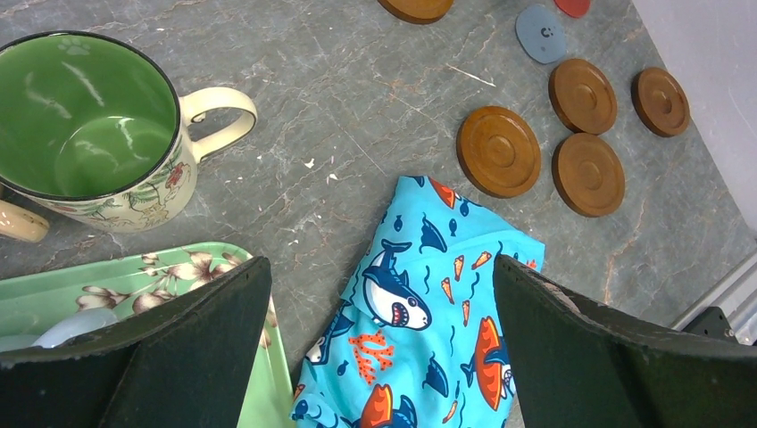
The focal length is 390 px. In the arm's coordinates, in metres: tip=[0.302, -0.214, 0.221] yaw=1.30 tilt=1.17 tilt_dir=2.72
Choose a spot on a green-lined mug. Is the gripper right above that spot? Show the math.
Green-lined mug: pixel (90, 134)
Spot straight below the gripper: (302, 294)
Offset right in the picture ≈ -0.169 m
Offset up in the picture ≈ 0.116 m
Picture right, in the arm's axes = (cos(yaw), sin(yaw)) = (cos(1.30), sin(1.30)) = (0.267, 0.964)
Picture up, in the arm's axes = (-sin(yaw), cos(yaw)) = (-0.964, 0.267)
Move = offset right * picture right + offset up * picture up = -0.169 * (0.267, 0.964) + 0.116 * (-0.964, 0.267) = (-0.157, -0.132) m
Goal = tip + move = (0.302, -0.214) + (-0.157, -0.132) = (0.145, -0.346) m
Length of the move = sqrt((-0.157)^2 + (-0.132)^2) = 0.205 m
Lined up (within 0.02 m)? 0.205 >= 0.02, so no
